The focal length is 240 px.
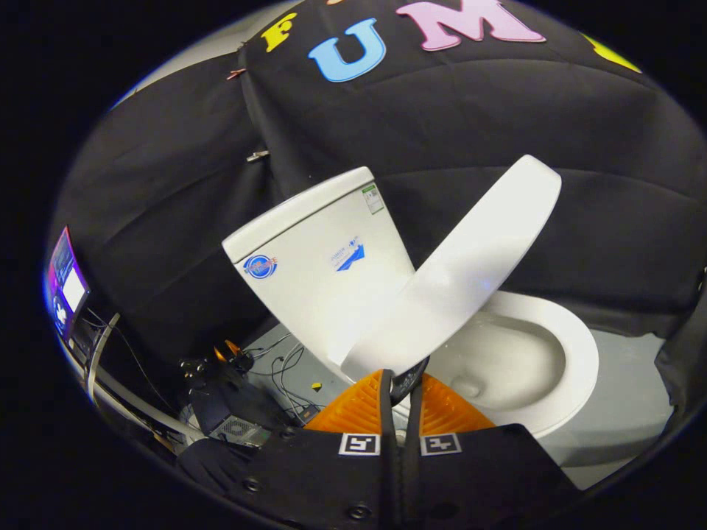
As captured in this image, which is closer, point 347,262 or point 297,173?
point 347,262

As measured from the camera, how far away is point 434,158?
61.5 cm

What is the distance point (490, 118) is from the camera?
417 mm

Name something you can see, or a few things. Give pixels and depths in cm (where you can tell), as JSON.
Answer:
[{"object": "toilet lid", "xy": [465, 265]}, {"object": "open bowl", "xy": [514, 361]}, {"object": "flat grey floor", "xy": [627, 412]}, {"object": "boxy white cistern", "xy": [322, 265], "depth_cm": 44.8}]

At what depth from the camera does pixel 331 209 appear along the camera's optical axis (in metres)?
0.449

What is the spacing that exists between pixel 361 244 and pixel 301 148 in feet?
2.777

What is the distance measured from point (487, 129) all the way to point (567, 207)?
0.308 metres

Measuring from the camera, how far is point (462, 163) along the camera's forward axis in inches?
22.17

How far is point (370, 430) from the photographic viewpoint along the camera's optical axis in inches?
2.93

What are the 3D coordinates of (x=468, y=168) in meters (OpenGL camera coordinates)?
(0.300, 0.310, -0.558)

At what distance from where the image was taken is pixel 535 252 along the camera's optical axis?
545 mm

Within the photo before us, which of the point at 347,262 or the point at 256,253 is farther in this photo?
the point at 347,262

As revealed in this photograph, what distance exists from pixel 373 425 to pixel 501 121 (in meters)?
0.670

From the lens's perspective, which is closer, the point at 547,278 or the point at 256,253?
the point at 256,253

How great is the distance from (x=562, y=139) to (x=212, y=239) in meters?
1.388

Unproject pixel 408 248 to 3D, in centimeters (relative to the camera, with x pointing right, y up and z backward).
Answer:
(21.8, 7.7, -94.8)

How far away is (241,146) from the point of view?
104.1 cm

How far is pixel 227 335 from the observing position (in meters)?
1.196
